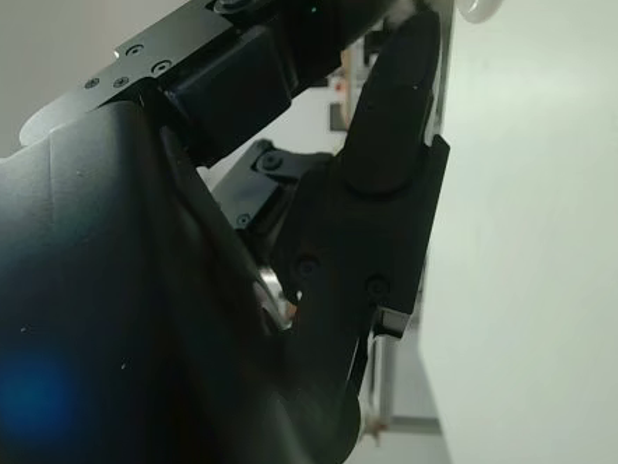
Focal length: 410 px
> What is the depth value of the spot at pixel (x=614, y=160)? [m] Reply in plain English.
Measured from the camera, the spot at pixel (x=614, y=160) is 0.271 m away.
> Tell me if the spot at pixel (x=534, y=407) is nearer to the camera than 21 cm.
No.
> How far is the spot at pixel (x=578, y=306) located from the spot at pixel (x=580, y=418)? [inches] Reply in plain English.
Taking depth into account, the spot at pixel (x=578, y=306) and the spot at pixel (x=580, y=418) are 3.5 in apart.
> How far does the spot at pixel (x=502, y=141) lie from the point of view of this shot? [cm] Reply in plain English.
Along the camera's viewing axis, the spot at pixel (x=502, y=141) is 44.1 cm out.
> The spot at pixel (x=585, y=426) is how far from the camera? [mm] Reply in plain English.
The estimated depth of the spot at pixel (x=585, y=426) from the camera is 328 mm.
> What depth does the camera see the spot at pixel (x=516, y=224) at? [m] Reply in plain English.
Seen from the camera, the spot at pixel (x=516, y=224) lies at a depth of 0.424 m.
